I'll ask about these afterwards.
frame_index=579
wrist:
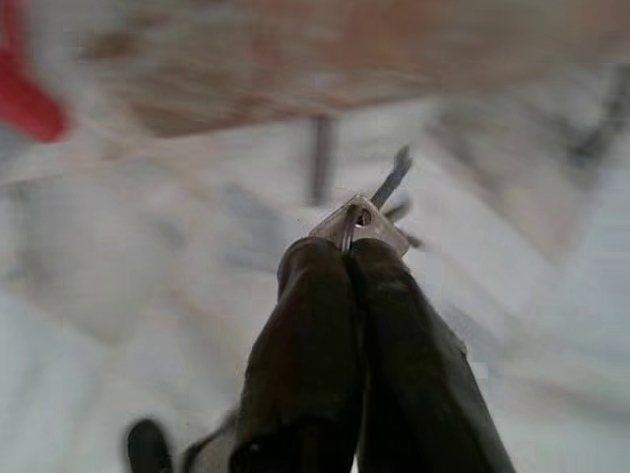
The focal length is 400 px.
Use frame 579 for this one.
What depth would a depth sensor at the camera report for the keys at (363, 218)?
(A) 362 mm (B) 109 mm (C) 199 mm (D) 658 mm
(B)

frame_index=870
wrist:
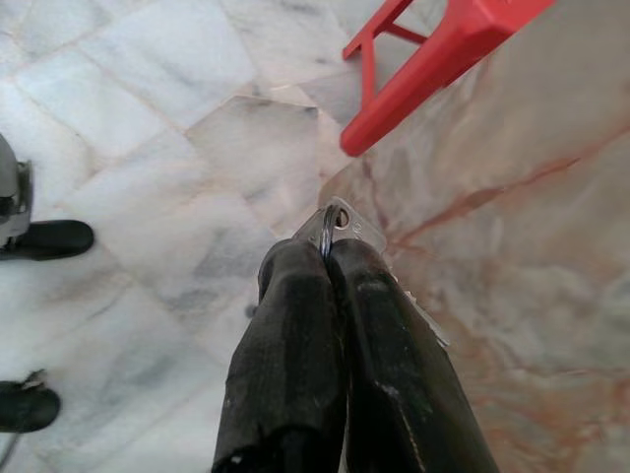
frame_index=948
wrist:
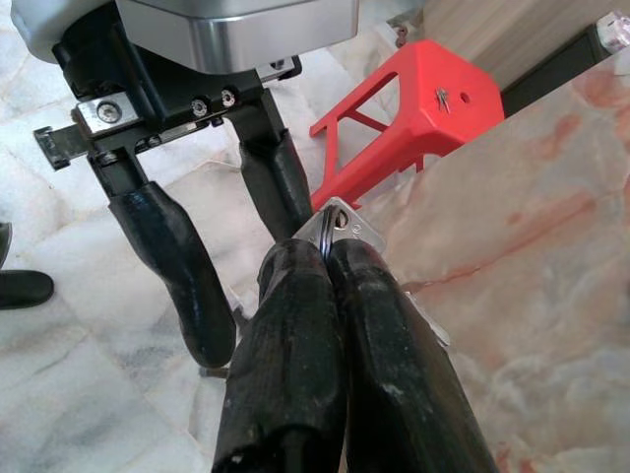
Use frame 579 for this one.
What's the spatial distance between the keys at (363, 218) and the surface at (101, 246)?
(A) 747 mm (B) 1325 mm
(A)

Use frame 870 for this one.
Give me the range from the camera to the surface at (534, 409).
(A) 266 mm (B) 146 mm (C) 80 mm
(A)

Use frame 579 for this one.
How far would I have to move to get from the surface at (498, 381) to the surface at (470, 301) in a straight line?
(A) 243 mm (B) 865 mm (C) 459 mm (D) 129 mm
(D)

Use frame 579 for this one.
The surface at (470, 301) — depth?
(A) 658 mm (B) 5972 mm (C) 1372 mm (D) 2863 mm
(A)

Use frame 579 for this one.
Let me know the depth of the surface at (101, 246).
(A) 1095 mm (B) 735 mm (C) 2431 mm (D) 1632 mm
(B)

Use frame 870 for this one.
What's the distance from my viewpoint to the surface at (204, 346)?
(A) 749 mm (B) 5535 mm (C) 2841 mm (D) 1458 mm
(A)

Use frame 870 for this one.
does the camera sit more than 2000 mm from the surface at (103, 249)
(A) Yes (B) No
(B)

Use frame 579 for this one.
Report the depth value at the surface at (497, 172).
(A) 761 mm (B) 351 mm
(A)

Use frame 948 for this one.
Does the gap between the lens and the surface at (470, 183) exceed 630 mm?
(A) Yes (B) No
(B)

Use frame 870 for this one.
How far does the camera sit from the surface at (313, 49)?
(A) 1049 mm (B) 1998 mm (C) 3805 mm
(A)

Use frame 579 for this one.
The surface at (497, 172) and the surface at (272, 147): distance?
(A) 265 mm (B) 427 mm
(B)

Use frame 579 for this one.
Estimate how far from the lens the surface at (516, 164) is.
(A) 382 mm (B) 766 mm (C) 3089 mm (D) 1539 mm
(B)

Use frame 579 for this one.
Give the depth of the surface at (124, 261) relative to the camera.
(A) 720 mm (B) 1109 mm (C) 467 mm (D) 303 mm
(A)

